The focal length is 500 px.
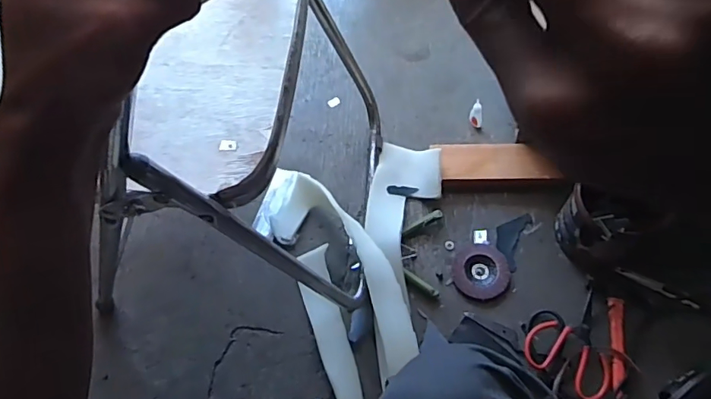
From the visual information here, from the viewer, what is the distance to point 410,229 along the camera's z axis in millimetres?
895

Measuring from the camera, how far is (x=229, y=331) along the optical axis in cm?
84.2

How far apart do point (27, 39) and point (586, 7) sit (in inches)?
8.90

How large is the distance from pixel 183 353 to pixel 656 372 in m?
0.762

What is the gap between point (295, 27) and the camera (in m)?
0.578

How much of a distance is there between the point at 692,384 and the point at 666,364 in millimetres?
53

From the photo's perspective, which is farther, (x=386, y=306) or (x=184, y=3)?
(x=386, y=306)

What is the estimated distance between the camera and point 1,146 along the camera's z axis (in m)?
0.233

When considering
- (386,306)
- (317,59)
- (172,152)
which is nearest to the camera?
(172,152)

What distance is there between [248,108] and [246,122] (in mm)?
18

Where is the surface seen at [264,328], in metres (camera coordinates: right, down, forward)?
(-0.154, 0.219, 0.845)

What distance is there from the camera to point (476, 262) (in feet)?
2.843

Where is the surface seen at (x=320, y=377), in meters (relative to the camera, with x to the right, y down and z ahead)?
(-0.055, 0.283, 0.792)

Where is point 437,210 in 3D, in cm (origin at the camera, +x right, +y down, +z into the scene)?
(14.9, 2.0, 89.9)

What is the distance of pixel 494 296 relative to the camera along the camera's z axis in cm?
83.8

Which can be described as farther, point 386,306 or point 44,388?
point 386,306

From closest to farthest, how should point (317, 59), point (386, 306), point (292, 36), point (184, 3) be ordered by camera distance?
point (184, 3) < point (292, 36) < point (386, 306) < point (317, 59)

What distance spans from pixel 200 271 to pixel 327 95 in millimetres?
443

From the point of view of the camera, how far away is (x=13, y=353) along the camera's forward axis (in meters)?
0.255

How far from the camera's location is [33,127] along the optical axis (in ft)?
0.766

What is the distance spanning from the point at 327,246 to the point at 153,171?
501 millimetres

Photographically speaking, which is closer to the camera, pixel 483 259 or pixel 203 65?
pixel 203 65

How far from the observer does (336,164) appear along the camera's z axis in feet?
3.191
